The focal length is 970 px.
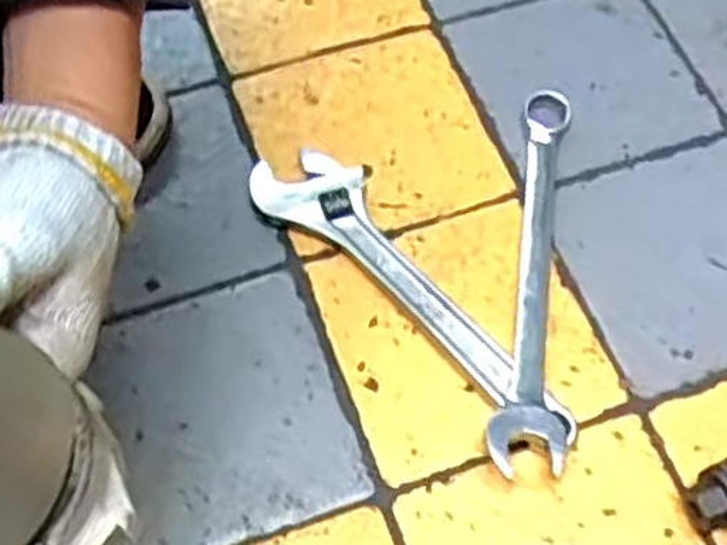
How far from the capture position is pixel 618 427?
0.542 metres

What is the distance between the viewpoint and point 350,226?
585mm

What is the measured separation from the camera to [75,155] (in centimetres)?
34.1

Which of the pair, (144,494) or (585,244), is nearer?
(144,494)

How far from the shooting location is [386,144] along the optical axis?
62.9 cm

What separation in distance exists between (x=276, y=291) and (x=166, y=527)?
0.150 metres

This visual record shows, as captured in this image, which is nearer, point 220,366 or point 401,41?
point 220,366

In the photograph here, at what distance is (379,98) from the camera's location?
2.133ft

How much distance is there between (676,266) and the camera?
0.593m

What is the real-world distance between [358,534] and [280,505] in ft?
0.145

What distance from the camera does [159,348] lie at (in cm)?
55.8

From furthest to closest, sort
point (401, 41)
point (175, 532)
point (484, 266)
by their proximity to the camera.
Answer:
point (401, 41) > point (484, 266) > point (175, 532)

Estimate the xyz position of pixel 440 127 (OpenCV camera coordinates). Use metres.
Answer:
(0.051, -0.096, 0.639)

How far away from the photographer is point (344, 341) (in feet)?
1.850

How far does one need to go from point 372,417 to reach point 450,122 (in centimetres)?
21.2

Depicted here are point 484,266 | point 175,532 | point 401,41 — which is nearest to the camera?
point 175,532

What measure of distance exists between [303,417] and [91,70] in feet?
0.828

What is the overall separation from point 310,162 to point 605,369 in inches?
8.64

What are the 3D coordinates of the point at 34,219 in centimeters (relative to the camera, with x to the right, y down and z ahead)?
(-10.9, -1.8, 31.9)

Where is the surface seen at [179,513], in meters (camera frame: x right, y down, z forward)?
(-0.098, 0.128, 0.514)

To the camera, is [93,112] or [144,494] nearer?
[93,112]

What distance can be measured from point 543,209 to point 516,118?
7.0 centimetres

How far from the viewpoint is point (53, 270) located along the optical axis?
326 mm
